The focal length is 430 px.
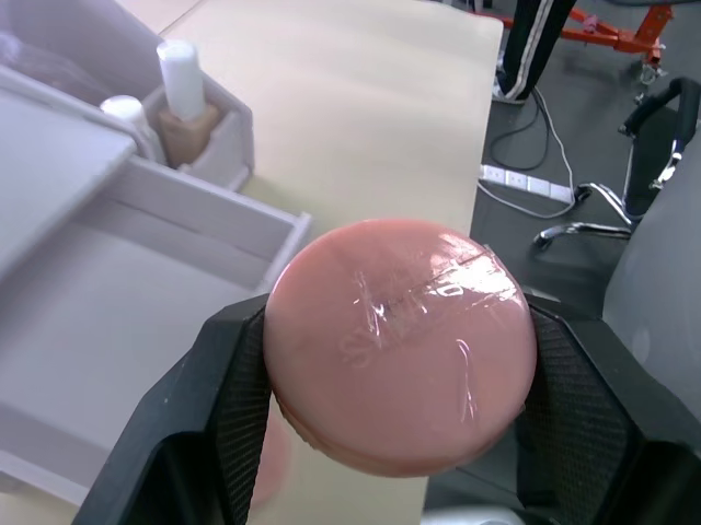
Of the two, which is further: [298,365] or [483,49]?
[483,49]

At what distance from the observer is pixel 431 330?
0.264ft

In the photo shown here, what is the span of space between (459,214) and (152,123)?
0.811 ft

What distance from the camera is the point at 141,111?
0.247 metres

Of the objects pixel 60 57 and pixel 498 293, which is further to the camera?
pixel 60 57

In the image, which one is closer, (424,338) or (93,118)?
(424,338)

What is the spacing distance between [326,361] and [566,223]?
156.1 centimetres

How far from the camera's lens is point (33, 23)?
0.979 feet

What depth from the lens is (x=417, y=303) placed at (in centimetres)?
8.3

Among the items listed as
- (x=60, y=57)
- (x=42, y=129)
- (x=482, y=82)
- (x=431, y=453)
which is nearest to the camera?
(x=431, y=453)

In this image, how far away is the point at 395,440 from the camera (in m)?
0.071

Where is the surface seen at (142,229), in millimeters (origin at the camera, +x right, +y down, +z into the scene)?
(-114, -18, 234)

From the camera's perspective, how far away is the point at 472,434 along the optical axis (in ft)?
0.233

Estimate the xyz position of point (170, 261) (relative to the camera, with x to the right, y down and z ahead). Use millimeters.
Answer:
(-95, 0, 226)

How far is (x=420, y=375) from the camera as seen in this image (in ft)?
0.250

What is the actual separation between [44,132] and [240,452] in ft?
0.701

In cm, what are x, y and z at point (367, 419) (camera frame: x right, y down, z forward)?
(0.3, 2.7, 7.2)

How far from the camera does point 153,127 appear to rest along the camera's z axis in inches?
10.92

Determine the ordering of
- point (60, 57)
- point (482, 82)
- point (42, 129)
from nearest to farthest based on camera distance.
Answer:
point (42, 129) → point (60, 57) → point (482, 82)

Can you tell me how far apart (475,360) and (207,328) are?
1.92 inches

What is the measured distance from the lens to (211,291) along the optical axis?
22.0 centimetres

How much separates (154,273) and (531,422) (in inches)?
7.71

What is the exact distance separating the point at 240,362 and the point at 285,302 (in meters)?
0.015
